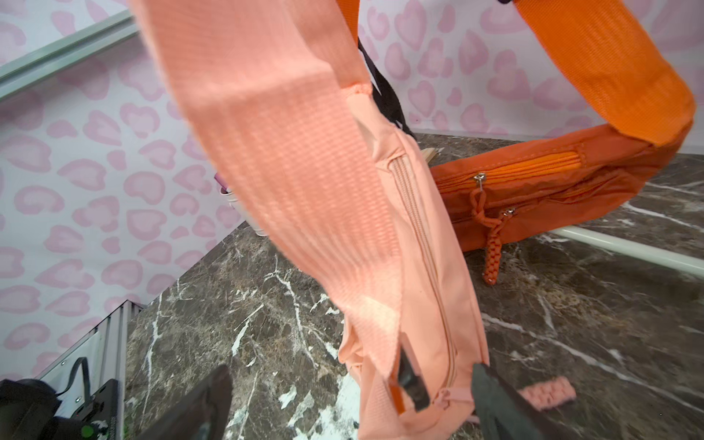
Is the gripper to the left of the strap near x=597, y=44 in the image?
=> Yes
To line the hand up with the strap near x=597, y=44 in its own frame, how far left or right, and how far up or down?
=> Right by 15.4cm; up by 11.2cm
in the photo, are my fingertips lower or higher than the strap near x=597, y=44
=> Lower
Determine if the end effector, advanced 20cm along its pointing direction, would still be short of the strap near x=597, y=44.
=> No
